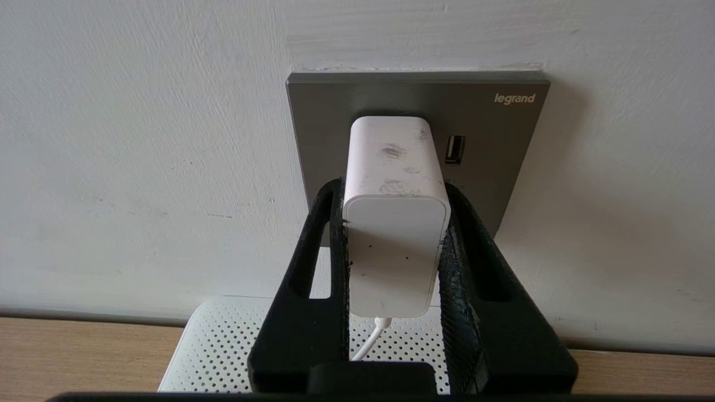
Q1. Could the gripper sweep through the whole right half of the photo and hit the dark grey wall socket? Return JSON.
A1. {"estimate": "yes"}

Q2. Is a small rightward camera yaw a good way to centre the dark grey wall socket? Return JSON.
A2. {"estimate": "yes"}

